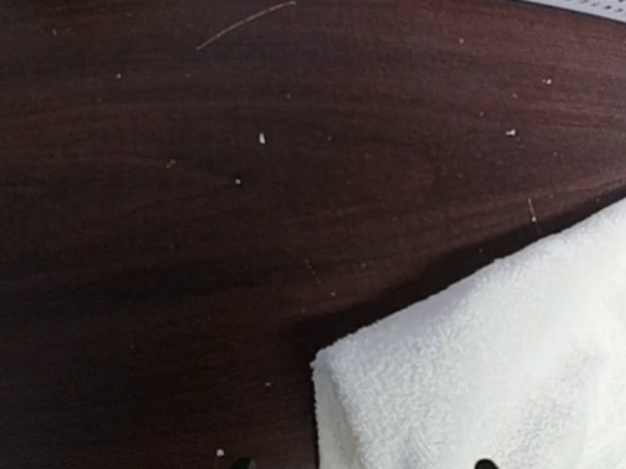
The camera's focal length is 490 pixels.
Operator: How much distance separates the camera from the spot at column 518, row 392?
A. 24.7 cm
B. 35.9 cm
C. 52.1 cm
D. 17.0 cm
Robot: D.
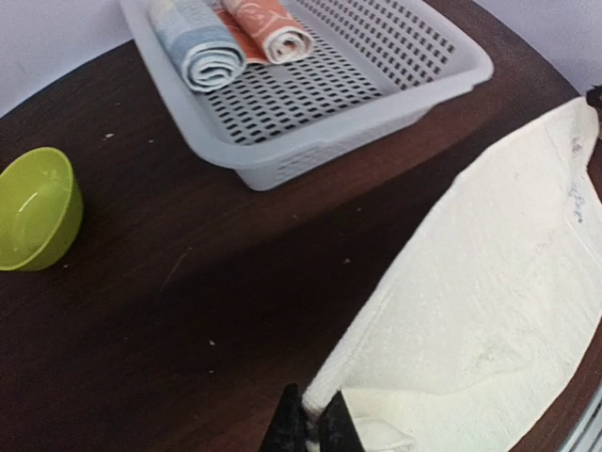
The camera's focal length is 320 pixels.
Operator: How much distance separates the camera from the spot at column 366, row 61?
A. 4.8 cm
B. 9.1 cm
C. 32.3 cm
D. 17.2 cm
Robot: C.
